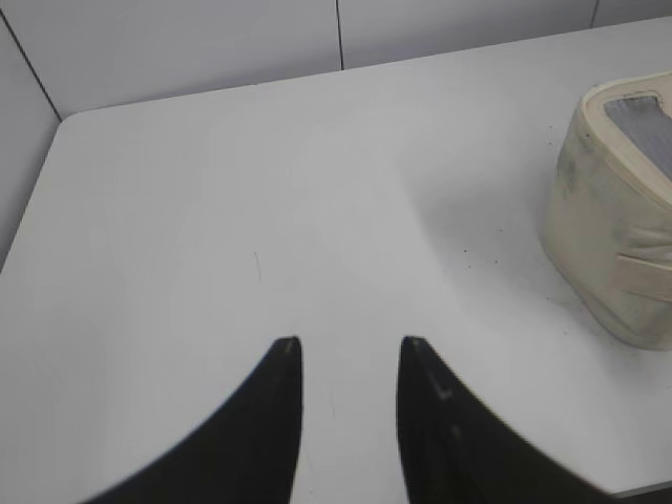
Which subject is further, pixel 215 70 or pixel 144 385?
pixel 215 70

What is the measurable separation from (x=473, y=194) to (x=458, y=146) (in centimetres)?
8.0

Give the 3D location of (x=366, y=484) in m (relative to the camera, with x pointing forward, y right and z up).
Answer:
(0.340, 0.020, -0.164)

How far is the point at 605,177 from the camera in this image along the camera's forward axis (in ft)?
1.129

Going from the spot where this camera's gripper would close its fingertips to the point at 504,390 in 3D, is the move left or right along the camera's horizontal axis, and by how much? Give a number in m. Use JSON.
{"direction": "right", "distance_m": 0.119}

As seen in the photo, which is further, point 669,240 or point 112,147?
point 112,147

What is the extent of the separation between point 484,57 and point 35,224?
0.583 metres

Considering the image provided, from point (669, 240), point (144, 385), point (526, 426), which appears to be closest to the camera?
point (669, 240)

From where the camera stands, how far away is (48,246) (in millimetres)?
528

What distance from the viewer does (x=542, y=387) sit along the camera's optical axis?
1.228 feet

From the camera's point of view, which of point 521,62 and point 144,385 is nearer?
point 144,385

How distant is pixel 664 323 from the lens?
0.352 m

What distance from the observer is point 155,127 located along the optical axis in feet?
2.162

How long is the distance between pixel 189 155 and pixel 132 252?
153 mm

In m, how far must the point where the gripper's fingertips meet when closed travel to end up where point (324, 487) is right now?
0.258

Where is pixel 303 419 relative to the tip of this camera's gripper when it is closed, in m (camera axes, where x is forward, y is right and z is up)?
(0.255, -0.026, -0.098)

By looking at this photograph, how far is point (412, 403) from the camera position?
9.9cm

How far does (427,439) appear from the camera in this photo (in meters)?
0.087

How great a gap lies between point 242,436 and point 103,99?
0.728 metres

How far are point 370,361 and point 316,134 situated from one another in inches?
12.18

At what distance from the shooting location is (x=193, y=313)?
451mm

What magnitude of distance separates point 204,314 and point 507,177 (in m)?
0.327

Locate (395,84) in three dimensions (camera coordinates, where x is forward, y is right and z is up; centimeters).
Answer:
(67.4, 7.7, 19.5)

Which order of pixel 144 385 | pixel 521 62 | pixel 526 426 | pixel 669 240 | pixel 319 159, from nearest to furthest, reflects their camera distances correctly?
pixel 669 240 → pixel 526 426 → pixel 144 385 → pixel 319 159 → pixel 521 62

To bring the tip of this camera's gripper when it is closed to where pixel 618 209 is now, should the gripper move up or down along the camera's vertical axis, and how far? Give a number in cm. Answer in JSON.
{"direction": "up", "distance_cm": 5.2}

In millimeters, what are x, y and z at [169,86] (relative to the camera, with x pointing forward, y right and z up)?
(712, -228, 203)

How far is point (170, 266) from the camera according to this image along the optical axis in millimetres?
492
